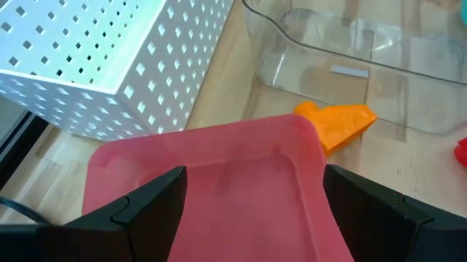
Should the gripper move right or left so that it ends up farther from the white perforated basket @ 106,58? -> right
Judging by the camera view, is the pink tray @ 258,219 within 7.8 cm of the gripper's fingertips, straight-line? -> No.
Tell me whether the pink tray @ 258,219 needs to go down or up in the image to reach the white perforated basket @ 106,58. -> up
Would the gripper's fingertips be past the white perforated basket @ 106,58 after a 14 cm push forward? -> No.
